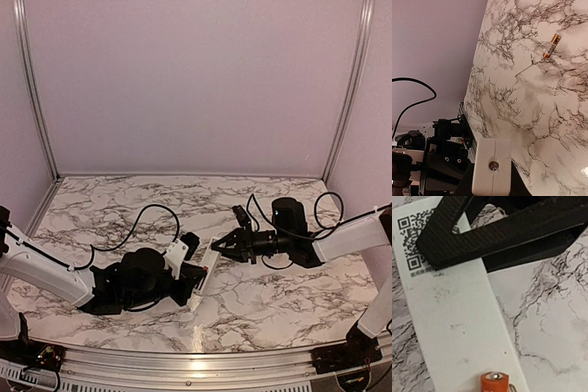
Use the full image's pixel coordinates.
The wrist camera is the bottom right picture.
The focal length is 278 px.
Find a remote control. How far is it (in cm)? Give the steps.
Pixel: (458, 331)
Edges: (421, 352), (504, 319)
Apparent size = √((504 − 421)² + (352 − 319)²) = 89 px
Physical size ≈ 3.5 cm
Depth = focal length × physical size ÷ apparent size = 278 × 3.5 ÷ 89 = 10.9 cm
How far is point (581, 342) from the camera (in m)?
0.246
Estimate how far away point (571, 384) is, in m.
0.215
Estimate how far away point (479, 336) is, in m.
0.104
